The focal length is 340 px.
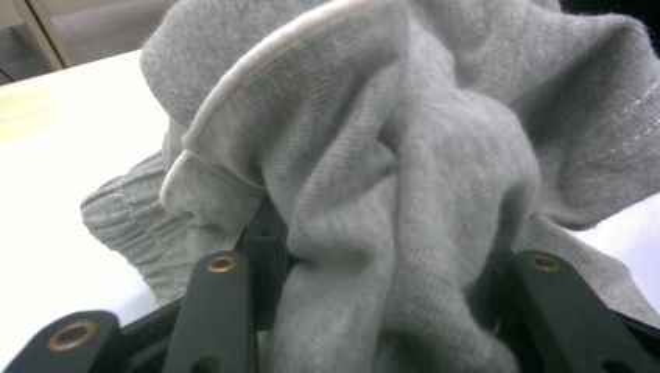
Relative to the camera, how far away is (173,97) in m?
0.079

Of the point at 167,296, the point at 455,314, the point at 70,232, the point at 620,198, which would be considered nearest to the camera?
the point at 455,314

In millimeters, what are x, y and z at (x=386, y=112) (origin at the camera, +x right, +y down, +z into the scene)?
(11, -15, 67)

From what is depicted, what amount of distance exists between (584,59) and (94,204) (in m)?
0.146

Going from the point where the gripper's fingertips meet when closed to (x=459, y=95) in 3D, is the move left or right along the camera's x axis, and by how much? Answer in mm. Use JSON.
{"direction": "right", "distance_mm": 20}

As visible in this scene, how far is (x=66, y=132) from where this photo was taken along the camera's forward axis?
23.0 cm

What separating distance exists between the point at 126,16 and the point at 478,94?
4.829 ft

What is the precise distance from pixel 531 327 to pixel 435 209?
0.085 ft

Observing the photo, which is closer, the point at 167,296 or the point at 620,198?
the point at 620,198

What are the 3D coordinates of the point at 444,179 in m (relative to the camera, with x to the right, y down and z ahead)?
(0.022, -0.001, 0.067)

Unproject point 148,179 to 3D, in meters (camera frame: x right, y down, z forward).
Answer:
(-0.058, -0.002, 0.108)

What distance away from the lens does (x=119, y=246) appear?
0.117m

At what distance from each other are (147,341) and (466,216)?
6.6 cm

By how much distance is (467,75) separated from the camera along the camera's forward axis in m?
0.081

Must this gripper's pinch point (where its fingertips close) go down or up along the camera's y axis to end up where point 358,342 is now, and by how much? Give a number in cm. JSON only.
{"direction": "down", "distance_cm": 2.1}

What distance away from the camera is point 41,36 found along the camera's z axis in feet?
3.534

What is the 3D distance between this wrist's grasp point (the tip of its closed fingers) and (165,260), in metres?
0.072

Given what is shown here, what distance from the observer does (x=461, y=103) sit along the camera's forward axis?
7.4 centimetres

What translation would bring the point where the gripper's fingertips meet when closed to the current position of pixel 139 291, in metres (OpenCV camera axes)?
(-0.107, 0.046, 0.058)

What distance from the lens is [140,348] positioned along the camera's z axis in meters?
0.063

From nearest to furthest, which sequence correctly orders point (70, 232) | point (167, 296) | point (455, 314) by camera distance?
point (455, 314)
point (167, 296)
point (70, 232)

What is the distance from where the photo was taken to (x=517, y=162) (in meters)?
0.070

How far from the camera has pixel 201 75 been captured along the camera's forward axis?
76 millimetres

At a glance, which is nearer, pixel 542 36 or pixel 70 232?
pixel 542 36

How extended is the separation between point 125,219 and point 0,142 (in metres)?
0.187

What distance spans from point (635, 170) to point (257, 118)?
0.284ft

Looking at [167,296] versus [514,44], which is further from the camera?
[167,296]
